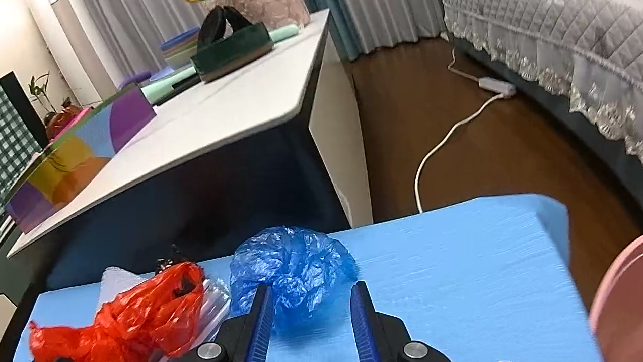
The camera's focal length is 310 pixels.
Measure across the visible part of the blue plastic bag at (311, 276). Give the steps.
Physical size ~ 8.1 cm
Endpoints: (230, 276), (357, 276)
Size in pixels = 357 - 230 = 127 px
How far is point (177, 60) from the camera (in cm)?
64.6
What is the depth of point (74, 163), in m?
0.30
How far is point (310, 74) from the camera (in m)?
0.24
